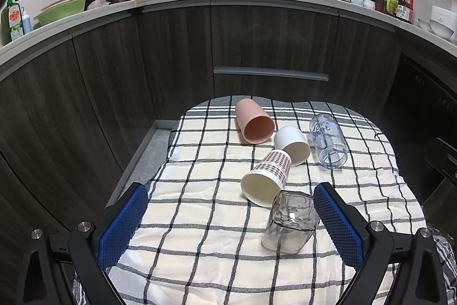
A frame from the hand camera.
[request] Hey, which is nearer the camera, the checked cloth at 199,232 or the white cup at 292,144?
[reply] The checked cloth.
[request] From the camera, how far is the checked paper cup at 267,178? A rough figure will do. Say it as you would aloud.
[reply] Twenty-nine centimetres.
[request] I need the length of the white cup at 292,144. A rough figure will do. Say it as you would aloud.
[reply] Eight centimetres.
